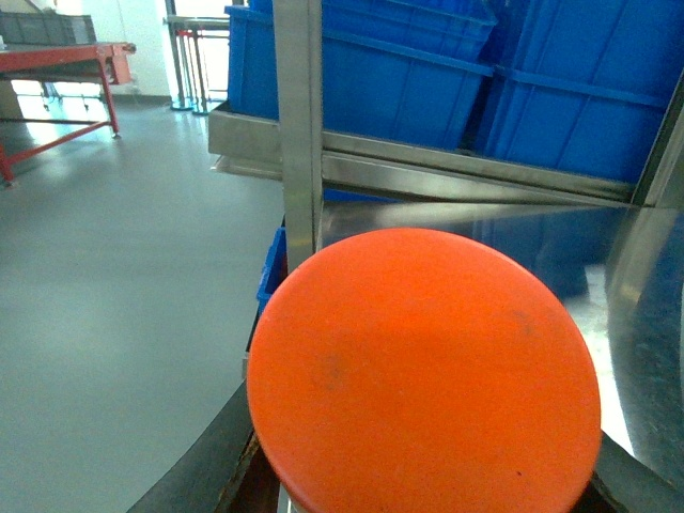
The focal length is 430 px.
Operator: Of the capacitor at (428, 363) and the spot at (394, 27), which is a longer way from the camera?
Robot: The spot at (394, 27).
Operator: I want to know how far the spot at (379, 72) is from the camera.
Robot: 75.3 centimetres.
Operator: Which is farther from the spot the photo was taken from, the spot at (523, 319) or the spot at (661, 401)?
Robot: The spot at (661, 401).
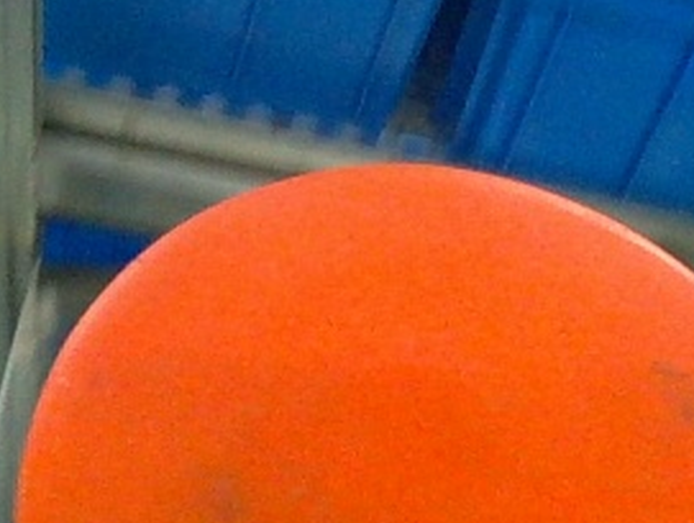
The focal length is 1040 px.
Operator: Of the spot at (457, 411) and the spot at (556, 88), which is a longer way from the camera?
Robot: The spot at (556, 88).
Operator: I want to know how far the spot at (57, 147) is from the camera.
Robot: 66.8 centimetres.
Operator: Which is farther from the spot the photo was taken from, the spot at (221, 98) or the orange disc at (446, 516)?
Robot: The spot at (221, 98).
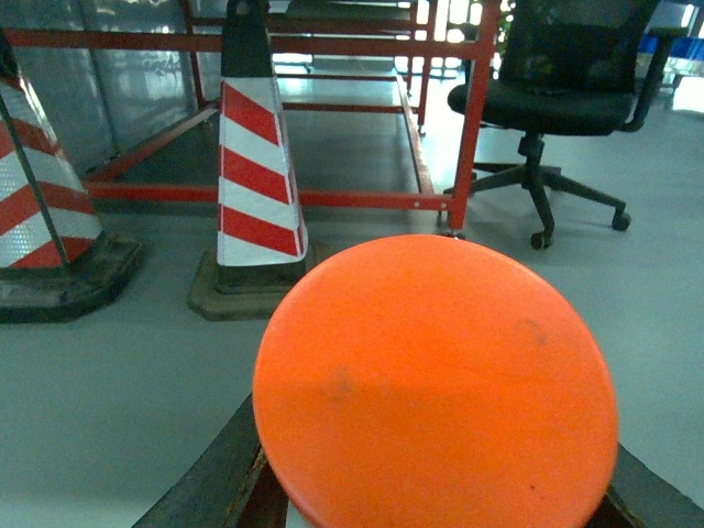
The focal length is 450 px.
Operator: Of the spot at (252, 117) and the spot at (418, 211), which is a longer way from the camera?
Robot: The spot at (418, 211).
Operator: I want to know how far the spot at (58, 161) is from the camera.
Robot: 103.0 centimetres.
Operator: Which is farther from the spot the photo was taken from, the spot at (472, 217) or the spot at (188, 496)?
Robot: The spot at (472, 217).
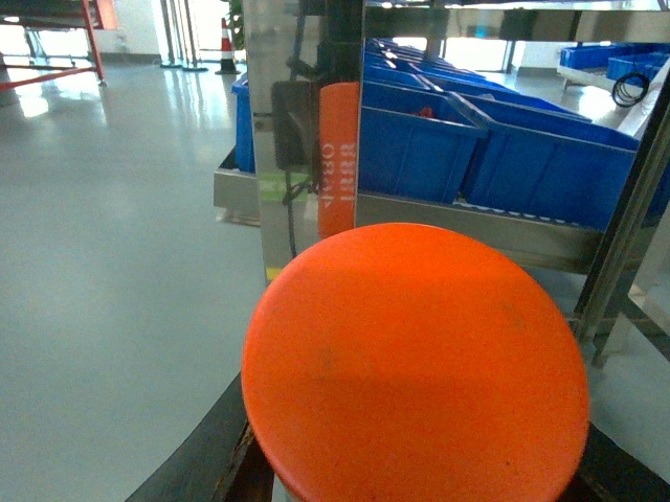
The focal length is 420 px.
Operator: Of the spot at (476, 139) and the spot at (326, 338), which is a longer way from the camera?
Robot: The spot at (476, 139).
Operator: I want to know how far the round orange disc at (419, 366) is from the camera.
Robot: 6.3 centimetres.
Operator: Which is farther from the spot the photo was taken from, the spot at (627, 206) or the spot at (522, 364)?
Robot: The spot at (627, 206).
